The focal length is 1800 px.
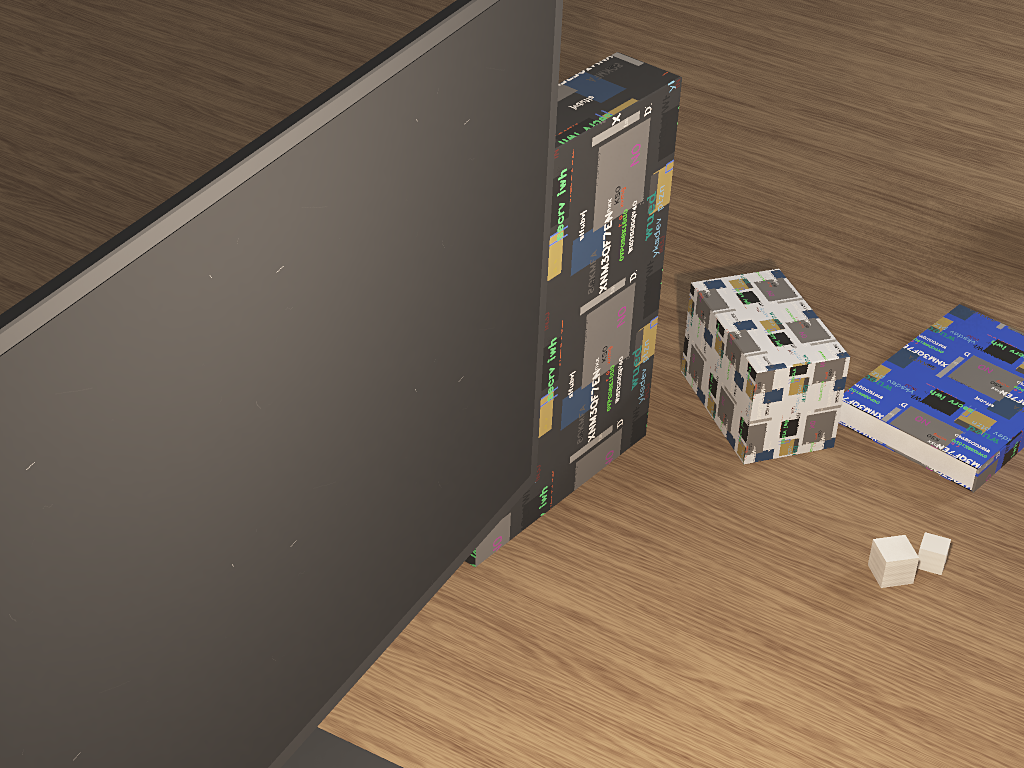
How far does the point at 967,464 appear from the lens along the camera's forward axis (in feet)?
4.165

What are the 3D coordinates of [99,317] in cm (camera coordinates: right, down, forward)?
(-15.3, -2.5, 66.8)

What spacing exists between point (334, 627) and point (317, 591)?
3.9cm

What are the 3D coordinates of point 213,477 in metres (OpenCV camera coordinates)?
(-0.129, 0.040, 0.778)

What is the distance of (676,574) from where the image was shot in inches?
47.05

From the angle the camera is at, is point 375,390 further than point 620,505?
No

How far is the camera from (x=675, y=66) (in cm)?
179.2

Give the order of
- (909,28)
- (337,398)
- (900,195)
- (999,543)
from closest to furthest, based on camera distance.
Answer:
(337,398) → (999,543) → (900,195) → (909,28)

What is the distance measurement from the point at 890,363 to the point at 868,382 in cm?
3.2

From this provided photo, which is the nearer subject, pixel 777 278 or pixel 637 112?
pixel 637 112

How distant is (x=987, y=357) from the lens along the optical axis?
1.371 meters

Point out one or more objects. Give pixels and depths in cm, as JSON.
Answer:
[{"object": "block", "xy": [893, 561], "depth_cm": 117.9}, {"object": "book", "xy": [947, 398], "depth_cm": 132.7}]

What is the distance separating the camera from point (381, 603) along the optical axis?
0.978 metres

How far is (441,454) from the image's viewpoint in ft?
3.230

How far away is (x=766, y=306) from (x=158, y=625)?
647 mm

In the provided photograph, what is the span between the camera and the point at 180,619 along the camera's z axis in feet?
2.600

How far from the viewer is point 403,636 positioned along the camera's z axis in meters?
1.140

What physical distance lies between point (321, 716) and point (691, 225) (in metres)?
0.717
